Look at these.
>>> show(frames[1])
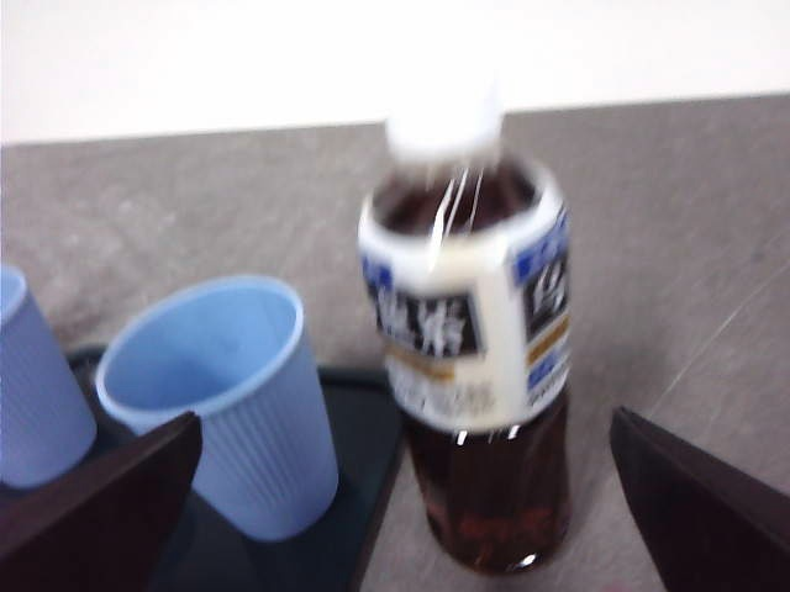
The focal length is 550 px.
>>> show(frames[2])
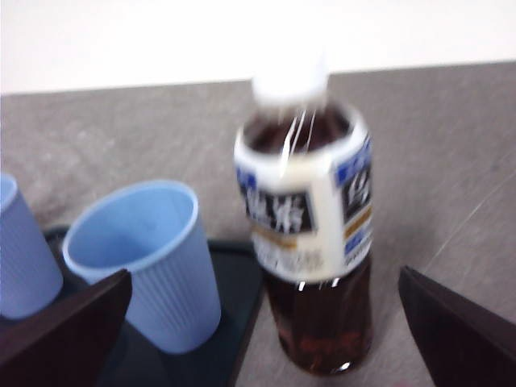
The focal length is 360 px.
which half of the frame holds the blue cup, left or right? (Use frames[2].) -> Left
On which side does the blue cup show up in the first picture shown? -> Left
